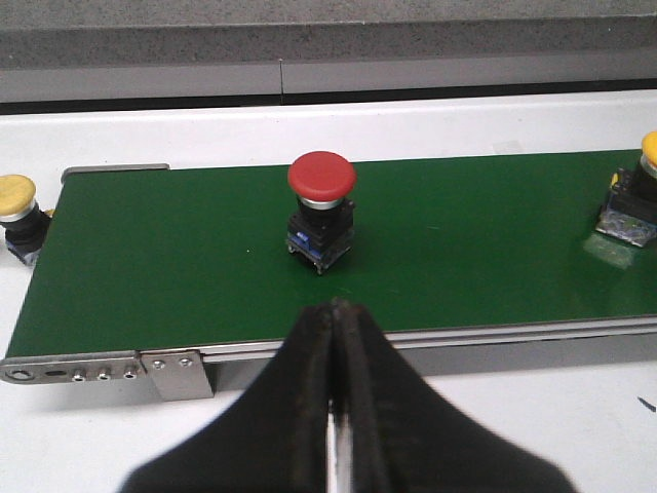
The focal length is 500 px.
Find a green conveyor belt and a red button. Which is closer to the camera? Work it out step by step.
Green conveyor belt: at (160, 259), depth ≈ 33.2 cm
Red button: at (322, 177), depth ≈ 28.0 cm
Depths: 28.0 < 33.2
Closer: red button
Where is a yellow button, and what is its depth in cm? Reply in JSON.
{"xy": [16, 187], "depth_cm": 36.2}
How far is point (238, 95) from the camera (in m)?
0.54
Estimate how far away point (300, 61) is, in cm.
50.5
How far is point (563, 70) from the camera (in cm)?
54.7
